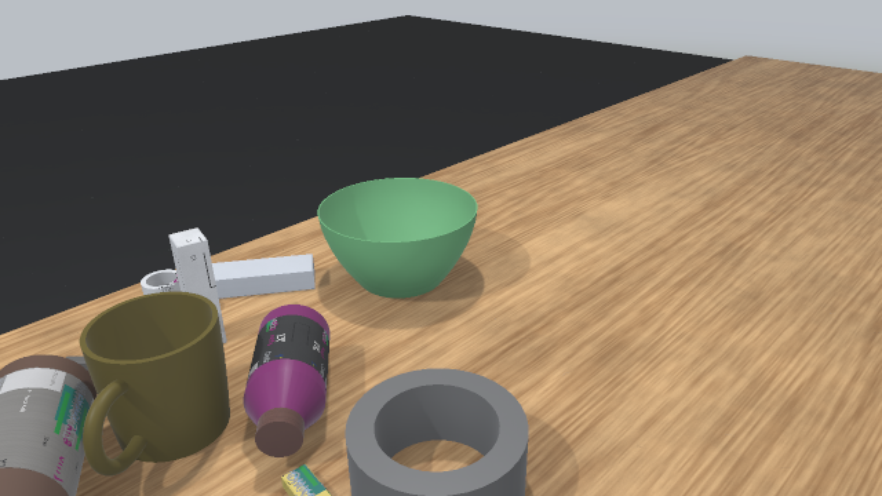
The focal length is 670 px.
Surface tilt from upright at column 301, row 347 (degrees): 65 degrees
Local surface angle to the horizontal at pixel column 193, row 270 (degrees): 90 degrees
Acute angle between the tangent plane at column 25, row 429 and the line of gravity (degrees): 69 degrees
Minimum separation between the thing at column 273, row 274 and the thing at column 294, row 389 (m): 0.11 metres
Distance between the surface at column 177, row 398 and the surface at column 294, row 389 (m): 0.07 metres
